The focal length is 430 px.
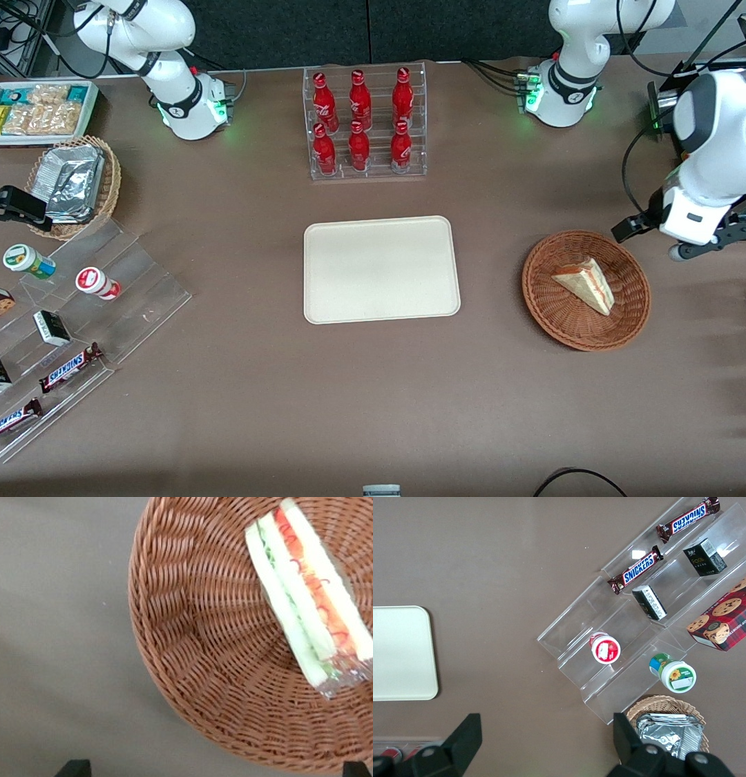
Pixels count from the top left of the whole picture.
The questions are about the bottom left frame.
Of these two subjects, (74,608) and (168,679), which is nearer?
(168,679)

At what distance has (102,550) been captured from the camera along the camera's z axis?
1.316 ft

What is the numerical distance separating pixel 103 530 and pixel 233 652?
6.30 inches

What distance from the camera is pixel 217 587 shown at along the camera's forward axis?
14.59 inches

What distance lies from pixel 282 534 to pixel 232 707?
157 millimetres

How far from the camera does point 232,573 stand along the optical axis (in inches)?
14.30

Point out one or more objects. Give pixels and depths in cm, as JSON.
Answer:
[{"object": "basket", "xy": [177, 598], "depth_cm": 37.5}, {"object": "sandwich", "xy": [309, 602], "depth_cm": 27.1}]

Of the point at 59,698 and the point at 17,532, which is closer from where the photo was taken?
the point at 17,532

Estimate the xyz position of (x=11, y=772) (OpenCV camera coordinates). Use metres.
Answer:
(-0.179, 0.140, 0.475)

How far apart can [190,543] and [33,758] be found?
0.907ft

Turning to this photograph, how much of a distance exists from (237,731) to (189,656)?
7.7 centimetres

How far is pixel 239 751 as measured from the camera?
35.7 cm

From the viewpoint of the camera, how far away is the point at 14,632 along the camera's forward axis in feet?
1.439

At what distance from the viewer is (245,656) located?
0.379 metres

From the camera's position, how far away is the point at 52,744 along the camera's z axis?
18.01 inches

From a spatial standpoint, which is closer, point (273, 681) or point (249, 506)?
point (249, 506)

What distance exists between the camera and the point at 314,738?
1.175 ft

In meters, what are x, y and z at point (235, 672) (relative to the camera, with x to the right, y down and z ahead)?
(0.045, 0.032, 0.385)
